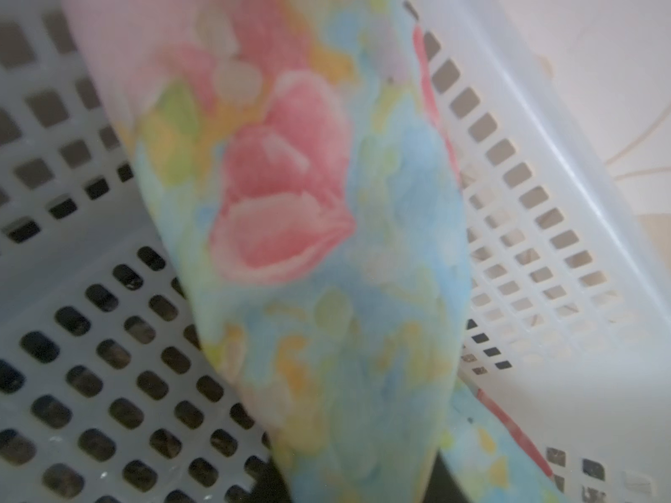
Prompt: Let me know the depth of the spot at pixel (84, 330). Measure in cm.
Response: Around 9.7 centimeters

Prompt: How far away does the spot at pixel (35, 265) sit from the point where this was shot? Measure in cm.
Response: Around 9.2 centimeters

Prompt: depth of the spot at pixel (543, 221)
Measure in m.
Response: Around 0.101 meters

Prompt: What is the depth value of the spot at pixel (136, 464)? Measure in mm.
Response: Around 96 millimeters

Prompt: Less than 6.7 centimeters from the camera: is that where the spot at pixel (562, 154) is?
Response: No

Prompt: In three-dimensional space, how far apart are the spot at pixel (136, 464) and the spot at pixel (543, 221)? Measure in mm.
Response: Around 162 millimeters

